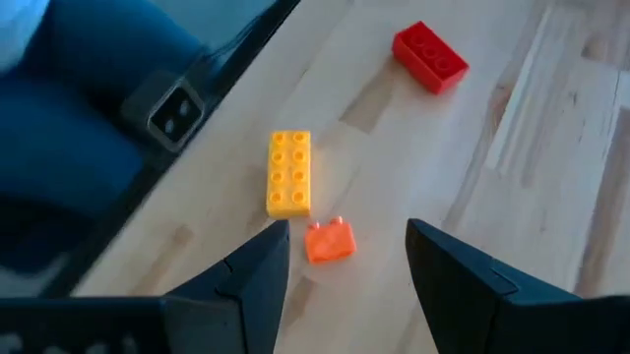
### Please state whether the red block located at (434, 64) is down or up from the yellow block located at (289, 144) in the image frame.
up

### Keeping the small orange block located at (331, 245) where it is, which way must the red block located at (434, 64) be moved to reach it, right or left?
left

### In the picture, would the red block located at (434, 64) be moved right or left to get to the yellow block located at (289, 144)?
left

